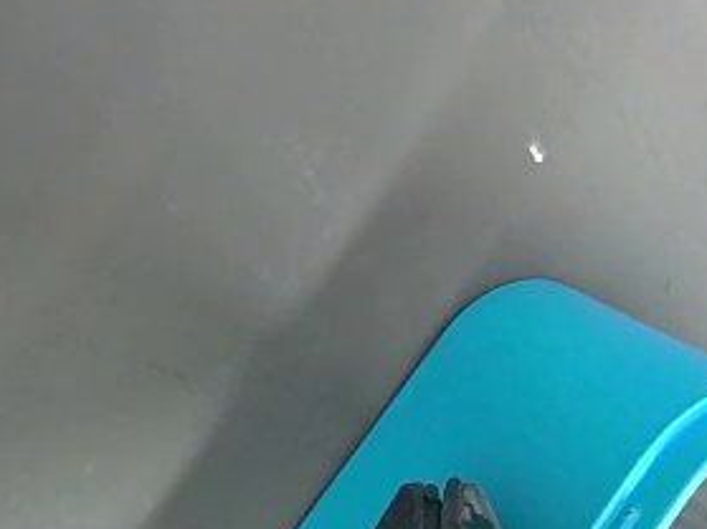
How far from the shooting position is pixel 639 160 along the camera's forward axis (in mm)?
186

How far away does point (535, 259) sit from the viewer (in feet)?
0.59

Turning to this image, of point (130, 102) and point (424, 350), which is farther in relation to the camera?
point (424, 350)

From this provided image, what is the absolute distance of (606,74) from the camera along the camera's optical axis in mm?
177

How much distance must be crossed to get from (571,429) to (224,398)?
55 mm

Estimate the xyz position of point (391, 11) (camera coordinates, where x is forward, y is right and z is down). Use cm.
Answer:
(15.4, 0.6, -3.8)

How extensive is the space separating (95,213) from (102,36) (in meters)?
0.02

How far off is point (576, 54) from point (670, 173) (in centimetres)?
3.5

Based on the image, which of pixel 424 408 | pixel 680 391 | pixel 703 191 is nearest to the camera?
pixel 680 391

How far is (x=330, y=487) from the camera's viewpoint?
0.557 feet

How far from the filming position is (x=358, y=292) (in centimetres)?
16.4

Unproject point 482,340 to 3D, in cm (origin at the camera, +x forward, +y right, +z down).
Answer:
(16.6, 2.2, 1.3)

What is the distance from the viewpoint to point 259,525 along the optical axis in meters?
0.17

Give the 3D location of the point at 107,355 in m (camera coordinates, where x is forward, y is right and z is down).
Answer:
(0.147, -0.036, 0.014)

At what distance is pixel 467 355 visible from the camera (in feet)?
0.54

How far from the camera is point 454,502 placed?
0.13 meters

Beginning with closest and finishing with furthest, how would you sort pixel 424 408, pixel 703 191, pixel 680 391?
pixel 680 391
pixel 424 408
pixel 703 191

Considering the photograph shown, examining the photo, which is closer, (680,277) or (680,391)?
(680,391)

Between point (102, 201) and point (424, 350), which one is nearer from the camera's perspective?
point (102, 201)

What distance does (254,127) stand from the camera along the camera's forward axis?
0.485 feet

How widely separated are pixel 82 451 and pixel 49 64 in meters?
0.06

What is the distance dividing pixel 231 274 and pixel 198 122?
23 mm

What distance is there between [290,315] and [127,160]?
0.04 meters
